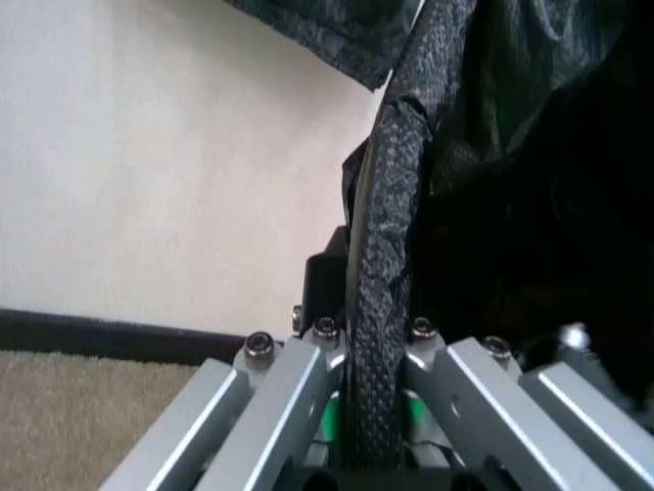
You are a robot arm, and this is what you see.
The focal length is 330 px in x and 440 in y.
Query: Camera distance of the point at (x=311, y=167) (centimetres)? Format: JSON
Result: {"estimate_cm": 46.0}
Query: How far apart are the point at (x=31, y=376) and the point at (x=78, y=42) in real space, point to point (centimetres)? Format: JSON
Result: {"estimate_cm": 32.7}
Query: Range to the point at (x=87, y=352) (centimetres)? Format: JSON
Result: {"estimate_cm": 47.2}
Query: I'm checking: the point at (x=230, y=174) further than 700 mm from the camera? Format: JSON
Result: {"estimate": false}
